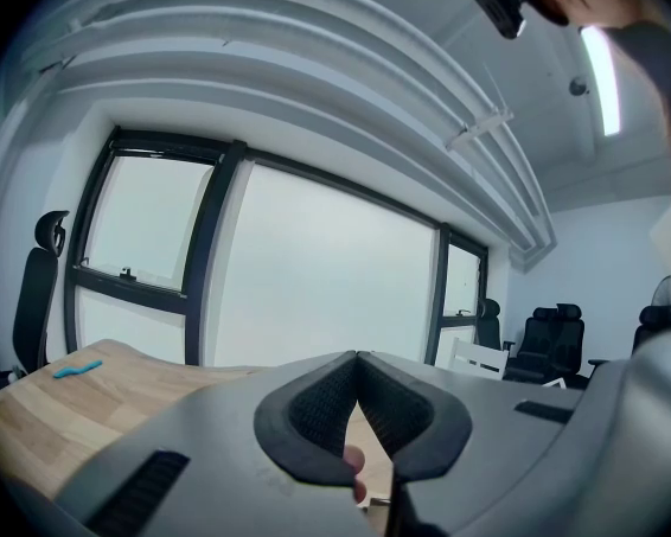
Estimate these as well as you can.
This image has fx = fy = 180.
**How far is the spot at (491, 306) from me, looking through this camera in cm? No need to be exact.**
102

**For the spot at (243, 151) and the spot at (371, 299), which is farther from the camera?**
spot at (371, 299)

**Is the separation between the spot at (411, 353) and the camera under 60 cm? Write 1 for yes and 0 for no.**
0

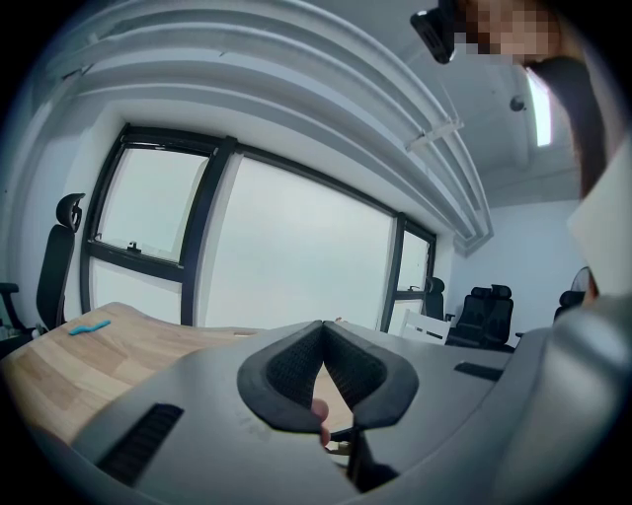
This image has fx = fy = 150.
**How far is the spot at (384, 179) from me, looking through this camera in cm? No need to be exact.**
96

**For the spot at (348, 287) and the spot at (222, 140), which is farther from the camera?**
spot at (348, 287)

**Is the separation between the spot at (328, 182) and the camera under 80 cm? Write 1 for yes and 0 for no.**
0

